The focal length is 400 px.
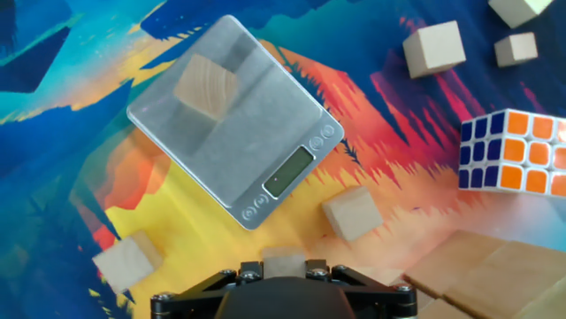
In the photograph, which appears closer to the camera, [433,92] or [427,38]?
[427,38]

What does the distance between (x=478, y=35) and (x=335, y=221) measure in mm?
195

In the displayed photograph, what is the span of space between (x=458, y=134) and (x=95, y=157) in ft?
0.922

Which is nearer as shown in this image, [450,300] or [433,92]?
[450,300]

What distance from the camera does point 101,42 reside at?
297 millimetres

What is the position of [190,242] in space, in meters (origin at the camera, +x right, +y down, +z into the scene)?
(-0.072, 0.058, 0.299)

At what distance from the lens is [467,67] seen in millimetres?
326

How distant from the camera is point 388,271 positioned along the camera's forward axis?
0.315 metres

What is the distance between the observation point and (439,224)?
1.052 feet

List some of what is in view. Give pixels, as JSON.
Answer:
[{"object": "small pale wooden cube", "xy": [285, 263]}]

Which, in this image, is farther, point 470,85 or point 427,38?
point 470,85

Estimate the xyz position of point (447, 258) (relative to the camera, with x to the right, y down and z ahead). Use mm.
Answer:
(118, 68, 293)

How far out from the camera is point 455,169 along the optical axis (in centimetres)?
32.3

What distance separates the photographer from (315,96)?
31.3 cm

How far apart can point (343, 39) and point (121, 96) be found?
17.5cm

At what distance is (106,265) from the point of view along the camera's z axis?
0.263m

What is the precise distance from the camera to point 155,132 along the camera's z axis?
286mm

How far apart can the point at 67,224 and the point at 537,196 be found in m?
0.368
